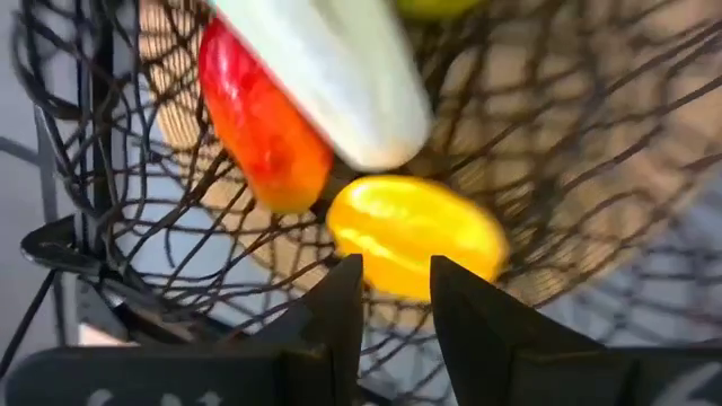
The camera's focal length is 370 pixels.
How much distance separates the camera from the point at [253, 82]? A rough figure will do. Use a full sentence.
Answer: The depth of the point at [253, 82] is 167 mm.
Where along the depth axis is the point at [548, 239], counting from the camera? A rough figure will do. Use a full sentence.
Answer: Along the camera's viewing axis, the point at [548, 239] is 234 mm out.
Work out how far the point at [490, 82] is from the camera's viewpoint. A rough figure will do. Use a full sentence.
Answer: The range from the camera to the point at [490, 82] is 210 mm.
Depth to the point at [165, 143], please. A rough figure will do. Use a full sentence.
Answer: From the look of it, the point at [165, 143] is 244 mm from the camera.
Not the pixel distance, the real one: how far is the point at [253, 82] from the point at [630, 106]? A rough figure will do. Use a full sentence.
Answer: The point at [630, 106] lies at a distance from the point at [253, 82] of about 197 mm.
Tell me the distance between the camera and the point at [556, 85]. A rough figure will do. Use a full sentence.
Answer: From the viewpoint of this photo, the point at [556, 85] is 202 mm away.
What depth would a depth sensor at the camera report for the point at [630, 106]? A rough figure will do. Use a full sentence.
Answer: Relative to the camera, the point at [630, 106] sits at a depth of 196 mm.
